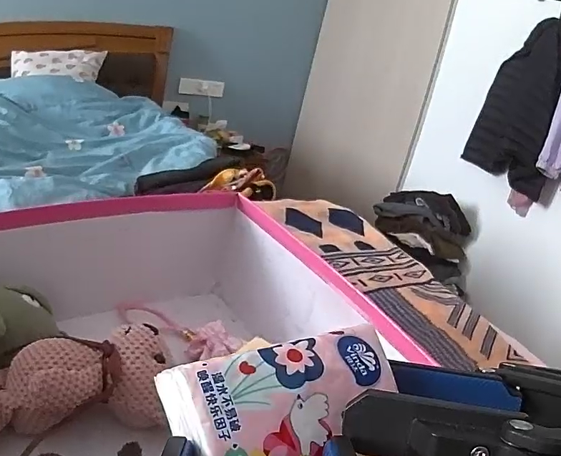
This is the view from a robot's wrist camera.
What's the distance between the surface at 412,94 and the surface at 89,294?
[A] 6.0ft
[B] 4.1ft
A
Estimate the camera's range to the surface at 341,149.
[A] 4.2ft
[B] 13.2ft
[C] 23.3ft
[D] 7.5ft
D
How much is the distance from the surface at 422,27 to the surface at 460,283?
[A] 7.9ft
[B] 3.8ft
B
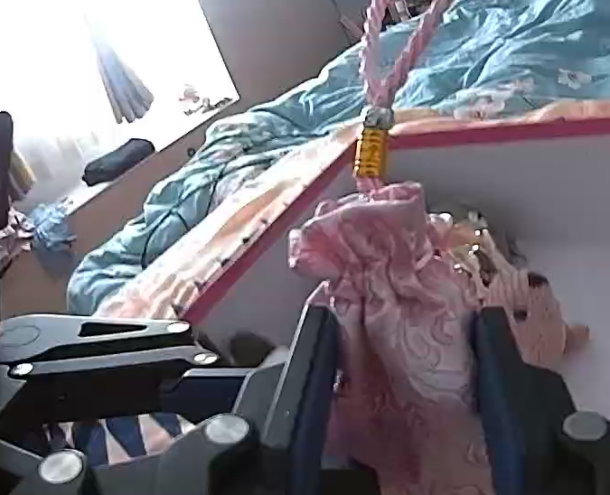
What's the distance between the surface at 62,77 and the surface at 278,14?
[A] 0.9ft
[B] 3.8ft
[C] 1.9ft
B
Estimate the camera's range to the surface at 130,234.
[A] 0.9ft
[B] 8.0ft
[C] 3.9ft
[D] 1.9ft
C
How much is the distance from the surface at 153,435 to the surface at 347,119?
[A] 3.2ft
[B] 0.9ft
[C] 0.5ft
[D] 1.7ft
A
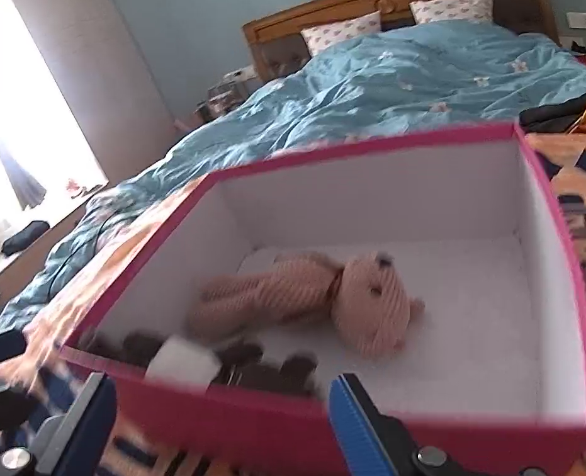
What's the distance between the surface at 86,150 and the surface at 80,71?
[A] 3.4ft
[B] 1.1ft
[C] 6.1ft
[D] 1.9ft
D
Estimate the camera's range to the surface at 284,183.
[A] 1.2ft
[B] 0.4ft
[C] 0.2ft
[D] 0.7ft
A
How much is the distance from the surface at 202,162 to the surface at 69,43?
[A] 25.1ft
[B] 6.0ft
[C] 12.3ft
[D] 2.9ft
B
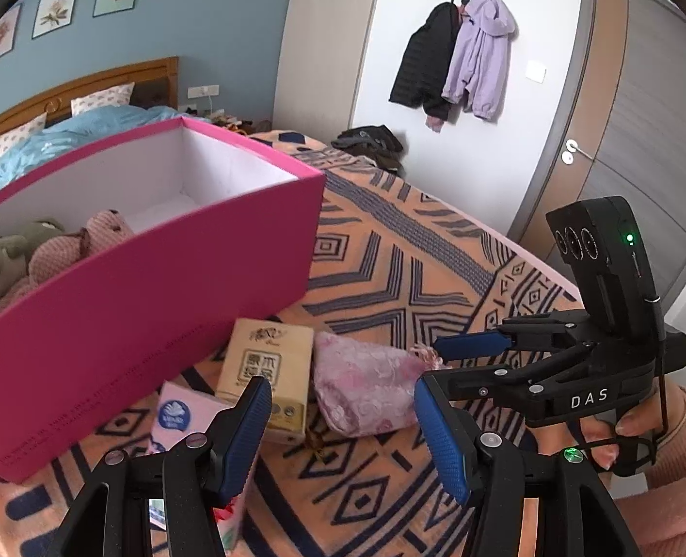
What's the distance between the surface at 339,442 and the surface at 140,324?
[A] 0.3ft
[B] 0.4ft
B
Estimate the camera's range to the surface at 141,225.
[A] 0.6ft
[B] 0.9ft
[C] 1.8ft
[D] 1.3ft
B
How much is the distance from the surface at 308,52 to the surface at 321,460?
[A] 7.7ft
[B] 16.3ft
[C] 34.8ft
A
